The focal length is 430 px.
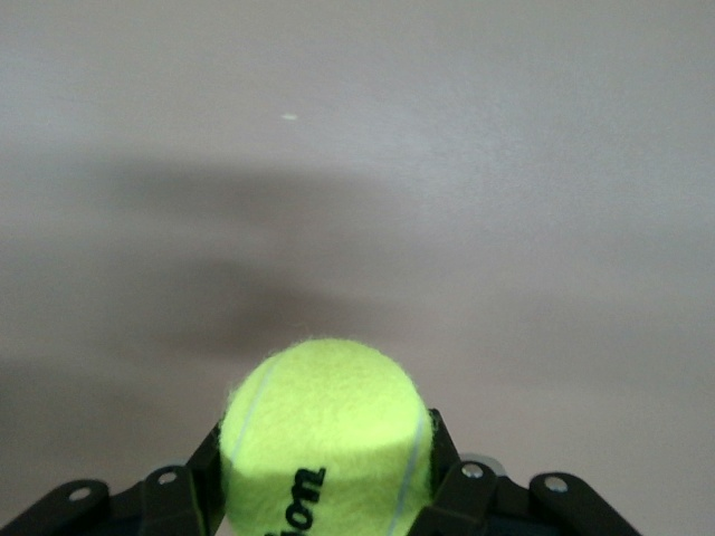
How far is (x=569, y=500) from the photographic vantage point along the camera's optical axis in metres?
0.097

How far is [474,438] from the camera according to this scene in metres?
0.323

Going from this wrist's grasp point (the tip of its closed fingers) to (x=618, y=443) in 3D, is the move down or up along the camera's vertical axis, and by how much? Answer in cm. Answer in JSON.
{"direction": "down", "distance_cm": 7.5}

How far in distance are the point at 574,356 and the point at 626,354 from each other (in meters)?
0.039

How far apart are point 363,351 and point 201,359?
205mm

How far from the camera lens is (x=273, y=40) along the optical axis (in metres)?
0.260

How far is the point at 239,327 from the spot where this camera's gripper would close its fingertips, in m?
0.153

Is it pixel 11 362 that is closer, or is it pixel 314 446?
pixel 314 446

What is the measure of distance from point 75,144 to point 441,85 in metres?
0.232

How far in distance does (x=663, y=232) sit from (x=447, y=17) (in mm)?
205

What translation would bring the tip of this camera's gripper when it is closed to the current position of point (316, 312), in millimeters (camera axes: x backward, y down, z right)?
(-133, -31, -19)

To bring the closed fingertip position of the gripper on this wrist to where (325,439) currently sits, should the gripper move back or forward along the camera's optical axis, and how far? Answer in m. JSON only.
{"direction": "back", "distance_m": 0.055}

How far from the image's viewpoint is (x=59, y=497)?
10.0 centimetres

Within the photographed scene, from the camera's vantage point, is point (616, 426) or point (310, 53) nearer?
point (310, 53)

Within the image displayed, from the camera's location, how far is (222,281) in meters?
0.290

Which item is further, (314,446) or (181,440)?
(181,440)

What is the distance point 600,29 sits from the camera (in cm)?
26.6

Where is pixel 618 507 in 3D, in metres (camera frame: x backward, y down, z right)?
(-0.343, 0.191, 0.207)

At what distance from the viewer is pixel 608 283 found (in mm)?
302

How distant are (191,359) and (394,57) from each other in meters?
0.240

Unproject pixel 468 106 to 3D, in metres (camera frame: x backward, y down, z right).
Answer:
(-0.273, -0.103, 0.069)

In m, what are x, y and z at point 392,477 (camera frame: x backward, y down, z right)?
(-0.110, 0.053, 0.008)

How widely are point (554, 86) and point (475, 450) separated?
26.1 cm

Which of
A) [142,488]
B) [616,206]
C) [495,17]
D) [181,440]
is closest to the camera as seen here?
[142,488]

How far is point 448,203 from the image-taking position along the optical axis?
286 millimetres

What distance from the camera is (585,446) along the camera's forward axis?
12.95 inches

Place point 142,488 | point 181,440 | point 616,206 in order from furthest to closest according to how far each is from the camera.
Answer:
point 181,440, point 616,206, point 142,488
